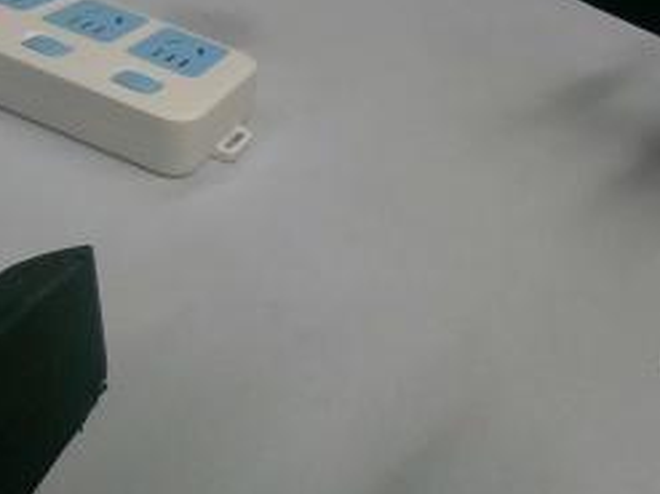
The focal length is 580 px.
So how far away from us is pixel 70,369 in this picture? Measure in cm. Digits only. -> 8.0
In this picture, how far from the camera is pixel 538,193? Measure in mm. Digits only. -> 290
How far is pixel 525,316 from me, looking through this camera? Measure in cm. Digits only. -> 22.6
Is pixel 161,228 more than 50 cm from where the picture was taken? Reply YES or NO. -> NO
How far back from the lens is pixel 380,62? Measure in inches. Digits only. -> 14.0
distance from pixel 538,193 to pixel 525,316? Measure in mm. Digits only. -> 89
